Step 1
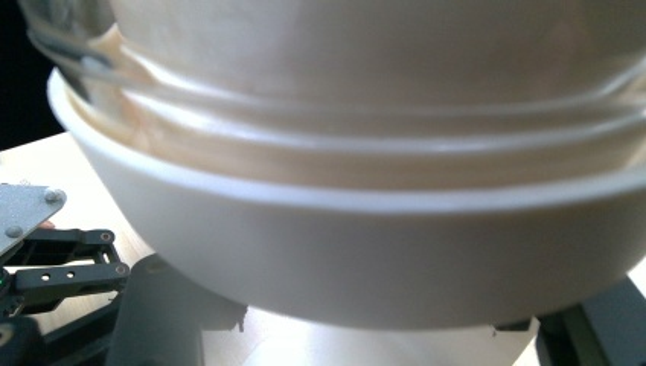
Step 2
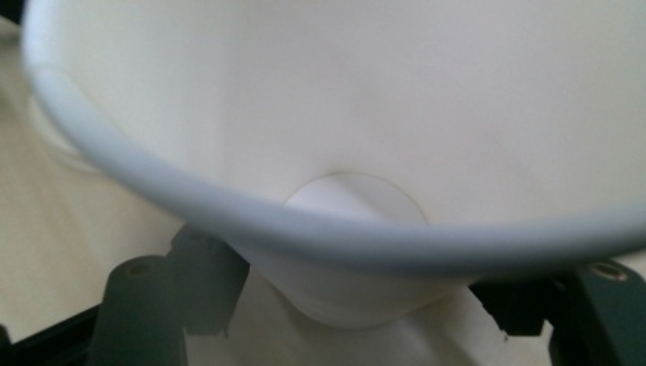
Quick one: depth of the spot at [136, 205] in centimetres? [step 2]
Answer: Approximately 13.8 centimeters.
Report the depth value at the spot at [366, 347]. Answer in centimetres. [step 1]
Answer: Approximately 20.2 centimeters.
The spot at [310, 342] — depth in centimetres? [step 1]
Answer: Approximately 20.5 centimeters.
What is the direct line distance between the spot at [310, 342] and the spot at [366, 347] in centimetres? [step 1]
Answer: Approximately 3.5 centimeters.
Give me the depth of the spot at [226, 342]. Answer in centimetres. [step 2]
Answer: Approximately 9.5 centimeters.
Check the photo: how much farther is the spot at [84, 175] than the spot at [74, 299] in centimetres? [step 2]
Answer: Approximately 2.9 centimeters.
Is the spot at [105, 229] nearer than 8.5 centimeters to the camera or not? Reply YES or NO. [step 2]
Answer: NO.
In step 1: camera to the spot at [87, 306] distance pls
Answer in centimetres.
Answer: Approximately 20.8 centimeters.
